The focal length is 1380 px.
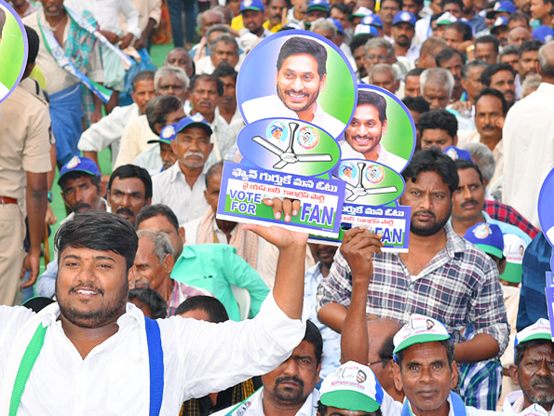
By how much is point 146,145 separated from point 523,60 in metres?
2.88

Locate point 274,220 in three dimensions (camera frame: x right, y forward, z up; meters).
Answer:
(-0.01, 3.54, -0.03)

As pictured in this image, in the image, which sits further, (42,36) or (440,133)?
(42,36)

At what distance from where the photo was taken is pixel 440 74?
796cm

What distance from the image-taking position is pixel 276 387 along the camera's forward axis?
447cm

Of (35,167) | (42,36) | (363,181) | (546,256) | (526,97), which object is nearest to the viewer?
(363,181)

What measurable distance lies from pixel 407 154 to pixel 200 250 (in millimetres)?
1520

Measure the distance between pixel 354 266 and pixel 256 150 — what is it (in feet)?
2.80

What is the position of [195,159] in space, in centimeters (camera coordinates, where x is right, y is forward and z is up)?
(-39, 659, 23)

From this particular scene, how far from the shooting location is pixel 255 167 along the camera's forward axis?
11.8ft

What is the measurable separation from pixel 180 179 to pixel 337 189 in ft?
10.4

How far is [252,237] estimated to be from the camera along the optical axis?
6215mm

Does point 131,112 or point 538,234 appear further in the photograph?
point 131,112

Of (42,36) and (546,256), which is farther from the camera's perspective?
(42,36)

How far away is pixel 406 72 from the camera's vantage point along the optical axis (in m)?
9.39

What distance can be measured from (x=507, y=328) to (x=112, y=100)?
523 cm

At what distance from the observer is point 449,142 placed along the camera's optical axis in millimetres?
6522

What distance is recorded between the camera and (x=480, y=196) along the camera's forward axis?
19.0 ft

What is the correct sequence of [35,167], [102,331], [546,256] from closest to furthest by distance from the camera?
[102,331], [546,256], [35,167]

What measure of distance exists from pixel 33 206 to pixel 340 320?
7.02ft

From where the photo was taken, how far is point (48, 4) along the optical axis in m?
8.93

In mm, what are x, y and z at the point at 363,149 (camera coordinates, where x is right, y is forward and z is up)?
(272, 4320, 184)

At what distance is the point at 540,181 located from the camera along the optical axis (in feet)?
23.6
